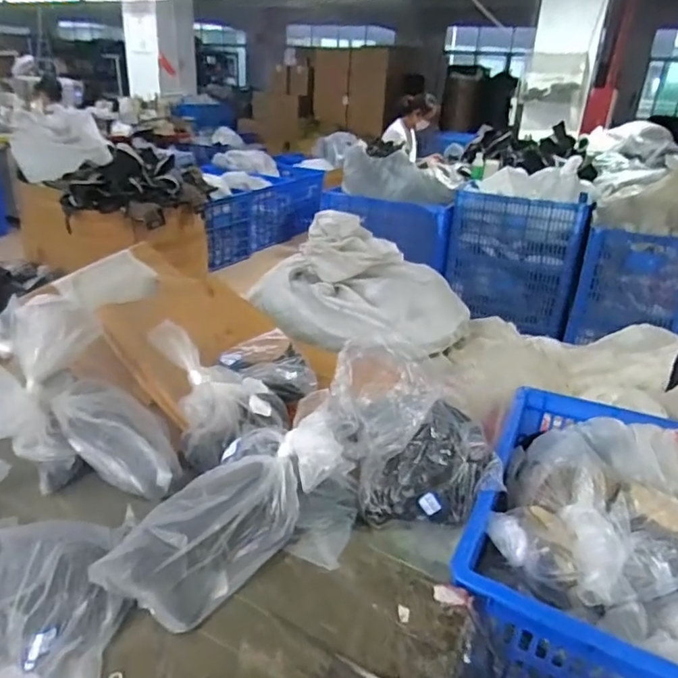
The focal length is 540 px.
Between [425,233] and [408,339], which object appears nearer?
[408,339]

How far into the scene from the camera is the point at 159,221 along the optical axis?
109.58 inches

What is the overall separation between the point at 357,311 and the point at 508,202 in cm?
139.6

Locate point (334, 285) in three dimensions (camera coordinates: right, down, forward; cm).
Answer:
(-1.1, -13.0, 131.4)

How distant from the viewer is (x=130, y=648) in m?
0.537

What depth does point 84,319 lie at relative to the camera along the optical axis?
0.714 metres

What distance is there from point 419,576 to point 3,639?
417mm

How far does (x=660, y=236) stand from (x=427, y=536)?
1.868m

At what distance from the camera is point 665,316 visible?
2236 mm

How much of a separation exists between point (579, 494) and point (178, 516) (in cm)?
50.0

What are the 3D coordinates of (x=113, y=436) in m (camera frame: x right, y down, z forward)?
(-0.283, 0.122, 0.680)

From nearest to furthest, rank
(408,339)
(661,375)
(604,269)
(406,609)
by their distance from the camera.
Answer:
(406,609) → (408,339) → (661,375) → (604,269)

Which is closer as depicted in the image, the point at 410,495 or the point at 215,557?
the point at 215,557

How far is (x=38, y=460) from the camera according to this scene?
711 mm

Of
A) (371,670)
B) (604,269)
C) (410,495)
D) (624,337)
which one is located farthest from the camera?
(604,269)

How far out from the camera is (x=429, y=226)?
2.470 m

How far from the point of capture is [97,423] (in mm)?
672

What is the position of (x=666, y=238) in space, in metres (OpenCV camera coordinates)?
(1.250, -0.385, 2.067)

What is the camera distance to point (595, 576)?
0.603 metres

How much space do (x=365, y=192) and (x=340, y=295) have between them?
59.00 inches

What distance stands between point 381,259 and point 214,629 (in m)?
0.927

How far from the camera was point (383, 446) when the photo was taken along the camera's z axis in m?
0.715

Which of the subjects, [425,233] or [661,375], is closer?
[661,375]
